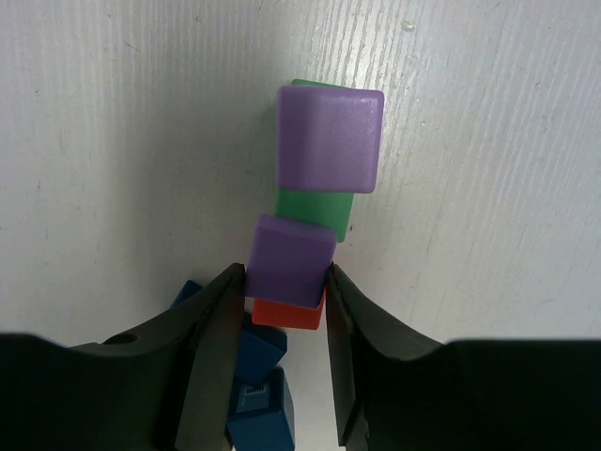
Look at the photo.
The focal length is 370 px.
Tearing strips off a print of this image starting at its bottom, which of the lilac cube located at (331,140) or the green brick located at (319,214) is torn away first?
the green brick
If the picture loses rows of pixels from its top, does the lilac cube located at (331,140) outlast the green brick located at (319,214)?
no
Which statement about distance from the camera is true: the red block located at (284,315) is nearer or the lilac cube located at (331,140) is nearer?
the lilac cube is nearer
